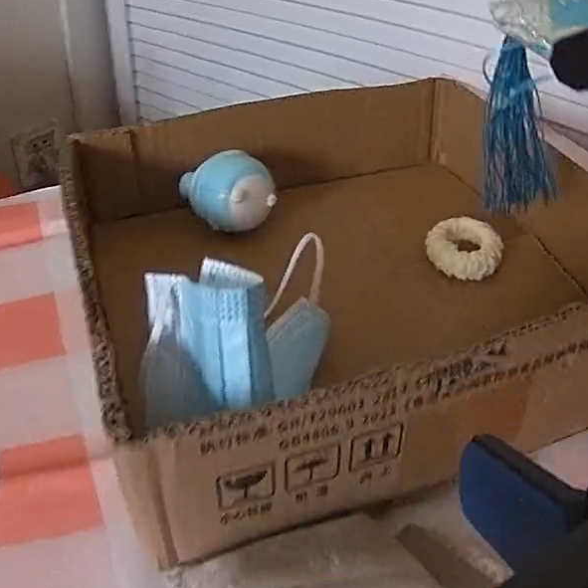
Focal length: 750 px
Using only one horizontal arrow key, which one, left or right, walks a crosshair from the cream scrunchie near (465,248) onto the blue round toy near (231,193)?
left
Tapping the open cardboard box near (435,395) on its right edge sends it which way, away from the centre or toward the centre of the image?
toward the centre
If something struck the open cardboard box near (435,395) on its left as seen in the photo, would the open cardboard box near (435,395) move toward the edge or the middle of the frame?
the edge
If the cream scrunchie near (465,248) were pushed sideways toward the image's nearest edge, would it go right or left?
right
